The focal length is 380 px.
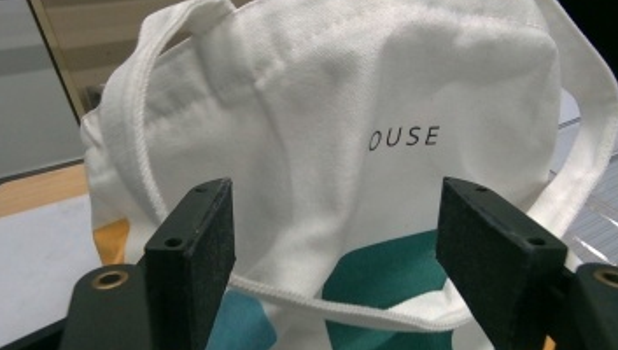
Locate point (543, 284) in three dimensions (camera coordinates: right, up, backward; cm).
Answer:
(4.2, -2.0, -6.9)

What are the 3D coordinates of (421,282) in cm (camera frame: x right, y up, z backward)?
(5.5, -5.3, -18.7)

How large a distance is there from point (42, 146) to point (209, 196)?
1499 millimetres

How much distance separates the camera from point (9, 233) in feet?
1.127

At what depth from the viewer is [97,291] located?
0.199 ft

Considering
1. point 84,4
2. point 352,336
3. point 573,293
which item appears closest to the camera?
point 573,293

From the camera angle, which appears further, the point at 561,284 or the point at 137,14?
the point at 137,14

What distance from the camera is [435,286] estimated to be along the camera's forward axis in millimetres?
187

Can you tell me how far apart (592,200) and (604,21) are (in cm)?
108.4

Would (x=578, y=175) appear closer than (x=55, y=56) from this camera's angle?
Yes

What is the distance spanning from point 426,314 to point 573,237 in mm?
262

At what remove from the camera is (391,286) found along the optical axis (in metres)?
0.187

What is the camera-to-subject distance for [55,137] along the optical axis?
50.87 inches

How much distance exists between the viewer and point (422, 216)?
0.665 feet

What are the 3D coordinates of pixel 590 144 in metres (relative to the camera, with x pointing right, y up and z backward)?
(0.167, 0.018, -0.228)

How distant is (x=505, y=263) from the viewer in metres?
0.074

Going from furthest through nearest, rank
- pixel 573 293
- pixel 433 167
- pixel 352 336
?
pixel 433 167 → pixel 352 336 → pixel 573 293

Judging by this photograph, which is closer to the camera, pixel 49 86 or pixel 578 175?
pixel 578 175

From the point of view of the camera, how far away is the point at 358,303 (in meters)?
0.184

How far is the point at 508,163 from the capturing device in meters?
0.216

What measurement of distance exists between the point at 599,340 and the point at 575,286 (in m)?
0.012

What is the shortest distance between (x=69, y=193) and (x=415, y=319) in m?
0.408
